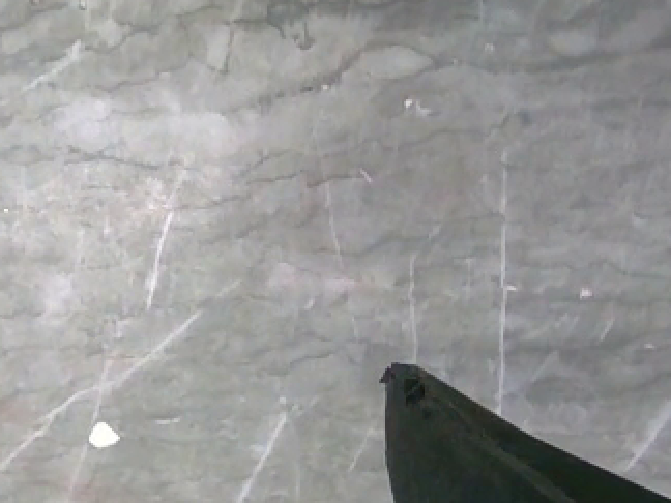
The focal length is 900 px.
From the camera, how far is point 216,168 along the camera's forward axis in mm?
235

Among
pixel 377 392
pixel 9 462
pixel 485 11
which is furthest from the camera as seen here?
pixel 9 462

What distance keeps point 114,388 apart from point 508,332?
0.114 meters

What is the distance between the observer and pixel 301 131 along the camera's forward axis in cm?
23.0

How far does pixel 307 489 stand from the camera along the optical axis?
27.4 centimetres

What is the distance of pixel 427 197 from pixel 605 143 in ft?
0.139

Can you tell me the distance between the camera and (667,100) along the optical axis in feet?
0.729

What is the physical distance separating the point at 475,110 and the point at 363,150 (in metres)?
0.028

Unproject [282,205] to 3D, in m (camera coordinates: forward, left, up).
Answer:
(0.238, 0.015, 0.012)

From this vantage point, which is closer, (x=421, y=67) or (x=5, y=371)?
(x=421, y=67)

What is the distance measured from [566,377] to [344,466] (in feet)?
0.221

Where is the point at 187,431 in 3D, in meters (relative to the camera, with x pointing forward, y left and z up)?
(0.269, 0.045, -0.055)

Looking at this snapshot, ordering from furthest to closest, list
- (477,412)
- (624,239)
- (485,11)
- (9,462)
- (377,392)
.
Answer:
(9,462) → (377,392) → (624,239) → (485,11) → (477,412)

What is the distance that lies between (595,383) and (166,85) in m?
0.137

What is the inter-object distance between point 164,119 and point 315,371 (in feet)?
0.272

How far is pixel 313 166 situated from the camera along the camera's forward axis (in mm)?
233

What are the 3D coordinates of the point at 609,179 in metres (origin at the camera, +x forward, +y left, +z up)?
(0.230, -0.064, 0.017)

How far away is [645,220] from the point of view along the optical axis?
0.767 ft

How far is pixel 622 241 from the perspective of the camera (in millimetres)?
236

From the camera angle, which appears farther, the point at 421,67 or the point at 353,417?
the point at 353,417

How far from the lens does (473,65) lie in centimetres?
22.1

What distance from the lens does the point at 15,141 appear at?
23.6cm

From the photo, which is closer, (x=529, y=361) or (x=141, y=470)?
(x=529, y=361)
